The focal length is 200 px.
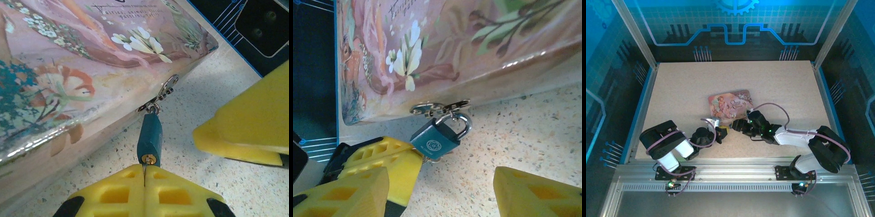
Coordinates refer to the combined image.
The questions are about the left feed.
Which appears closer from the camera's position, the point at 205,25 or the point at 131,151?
the point at 131,151

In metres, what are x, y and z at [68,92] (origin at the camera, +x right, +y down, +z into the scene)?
(-0.025, -0.006, 0.065)

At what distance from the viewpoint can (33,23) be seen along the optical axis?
0.075 meters

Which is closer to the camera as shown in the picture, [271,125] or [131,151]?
[271,125]

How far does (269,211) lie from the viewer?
0.221 metres

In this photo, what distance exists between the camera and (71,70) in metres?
0.071

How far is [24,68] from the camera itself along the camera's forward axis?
0.200 feet

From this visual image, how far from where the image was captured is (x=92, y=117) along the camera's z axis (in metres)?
0.066

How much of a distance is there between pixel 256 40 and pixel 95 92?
0.143 m

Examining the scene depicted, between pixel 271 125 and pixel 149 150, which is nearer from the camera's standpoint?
pixel 271 125

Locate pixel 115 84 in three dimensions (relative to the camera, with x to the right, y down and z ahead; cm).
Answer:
(-1.2, -1.0, 7.9)

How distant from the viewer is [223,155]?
5.59 inches

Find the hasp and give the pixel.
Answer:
(162, 92)

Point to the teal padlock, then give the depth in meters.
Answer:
(149,135), 0.099 meters

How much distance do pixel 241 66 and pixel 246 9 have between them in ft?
1.416

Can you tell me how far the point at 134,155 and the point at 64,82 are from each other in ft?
0.376

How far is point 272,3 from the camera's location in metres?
0.130

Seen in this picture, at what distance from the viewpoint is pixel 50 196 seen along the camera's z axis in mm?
117
